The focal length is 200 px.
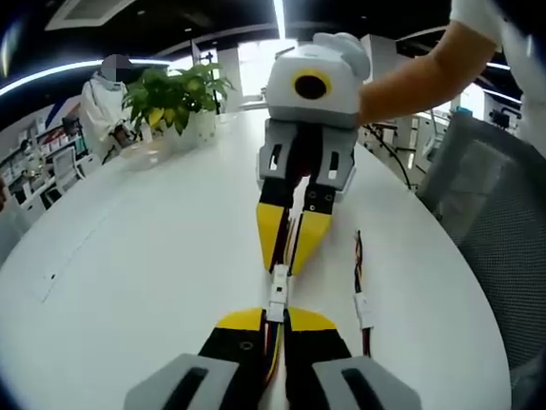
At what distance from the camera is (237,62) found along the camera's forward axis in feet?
13.414

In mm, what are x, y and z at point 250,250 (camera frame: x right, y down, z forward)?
(-24, 47, 205)

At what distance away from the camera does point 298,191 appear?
0.303m

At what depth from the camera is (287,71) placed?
0.404 ft

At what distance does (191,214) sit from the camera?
0.903 ft

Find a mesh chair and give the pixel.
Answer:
(508, 225)

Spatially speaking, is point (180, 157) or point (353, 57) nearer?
point (353, 57)

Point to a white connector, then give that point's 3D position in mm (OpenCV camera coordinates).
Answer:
(361,304), at (71, 79, 135)

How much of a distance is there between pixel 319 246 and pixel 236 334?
0.145m

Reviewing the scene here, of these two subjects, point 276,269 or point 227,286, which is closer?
point 276,269

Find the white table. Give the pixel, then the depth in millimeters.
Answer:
(146, 264), 192 millimeters

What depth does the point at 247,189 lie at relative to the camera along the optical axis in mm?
323

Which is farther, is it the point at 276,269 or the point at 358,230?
the point at 358,230

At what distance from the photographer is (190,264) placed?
0.192 metres

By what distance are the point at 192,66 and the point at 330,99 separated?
607 mm

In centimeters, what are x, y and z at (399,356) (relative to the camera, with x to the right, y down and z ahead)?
(9.1, 10.8, 9.1)

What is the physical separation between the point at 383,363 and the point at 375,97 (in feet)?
0.960

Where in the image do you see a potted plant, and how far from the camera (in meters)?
[177, 98], 0.488 meters

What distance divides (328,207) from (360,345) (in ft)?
0.348

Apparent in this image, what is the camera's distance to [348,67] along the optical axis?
113 millimetres

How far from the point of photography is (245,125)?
0.910m
